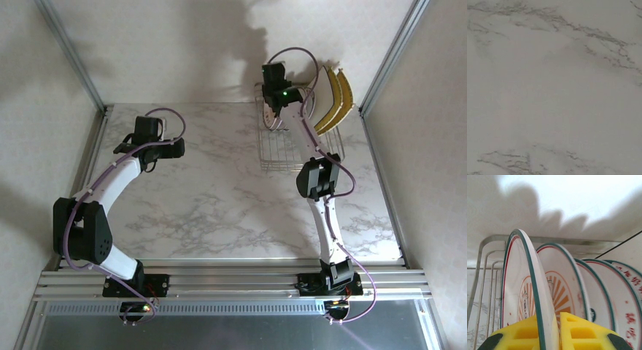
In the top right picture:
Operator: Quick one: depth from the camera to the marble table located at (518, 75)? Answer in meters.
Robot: Approx. 0.260 m
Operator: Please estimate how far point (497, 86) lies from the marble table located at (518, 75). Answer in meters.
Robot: Approx. 0.018 m
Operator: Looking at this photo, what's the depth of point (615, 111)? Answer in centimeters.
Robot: Approx. 26.3 cm
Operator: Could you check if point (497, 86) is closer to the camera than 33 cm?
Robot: Yes
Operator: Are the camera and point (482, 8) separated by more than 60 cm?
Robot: No
